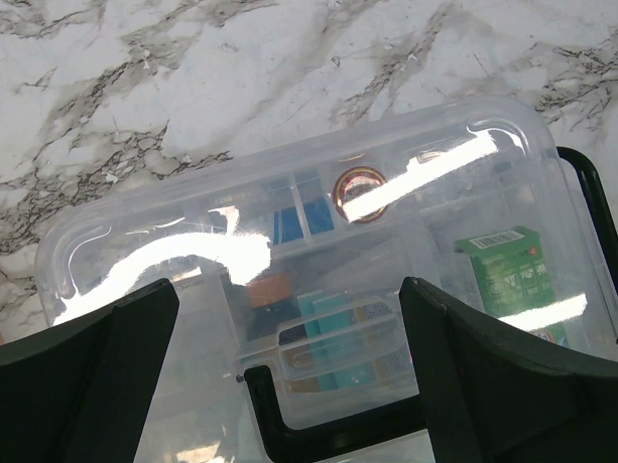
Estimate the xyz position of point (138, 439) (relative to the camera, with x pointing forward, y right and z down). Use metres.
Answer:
(0.114, -0.050, 0.061)

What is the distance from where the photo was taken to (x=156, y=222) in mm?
152

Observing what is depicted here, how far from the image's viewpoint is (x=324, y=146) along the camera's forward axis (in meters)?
0.158

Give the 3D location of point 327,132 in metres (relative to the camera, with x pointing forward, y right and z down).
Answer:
(0.291, 0.013, -0.073)

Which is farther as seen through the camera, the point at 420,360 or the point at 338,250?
the point at 338,250

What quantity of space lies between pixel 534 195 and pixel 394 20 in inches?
7.84

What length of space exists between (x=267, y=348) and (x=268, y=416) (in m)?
0.025

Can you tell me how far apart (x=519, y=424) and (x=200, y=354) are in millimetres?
116

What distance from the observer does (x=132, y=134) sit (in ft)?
0.933

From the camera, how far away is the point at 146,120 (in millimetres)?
285

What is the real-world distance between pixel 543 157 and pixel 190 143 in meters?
0.223

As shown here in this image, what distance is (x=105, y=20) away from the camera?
0.943 ft

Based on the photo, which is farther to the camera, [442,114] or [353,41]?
[353,41]

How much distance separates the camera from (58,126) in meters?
0.282

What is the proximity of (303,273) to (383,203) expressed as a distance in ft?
0.141

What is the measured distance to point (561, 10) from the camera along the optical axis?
0.304 m

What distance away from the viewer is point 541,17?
303mm

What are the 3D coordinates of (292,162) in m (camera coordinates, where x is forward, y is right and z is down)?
(0.157, -0.006, -0.027)

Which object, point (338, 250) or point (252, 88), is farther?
point (252, 88)

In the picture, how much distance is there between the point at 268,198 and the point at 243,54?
18.1 cm

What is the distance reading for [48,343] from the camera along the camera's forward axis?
8.4 centimetres

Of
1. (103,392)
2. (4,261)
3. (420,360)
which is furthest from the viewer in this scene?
(4,261)

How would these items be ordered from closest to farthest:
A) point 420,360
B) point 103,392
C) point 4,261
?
point 103,392 → point 420,360 → point 4,261
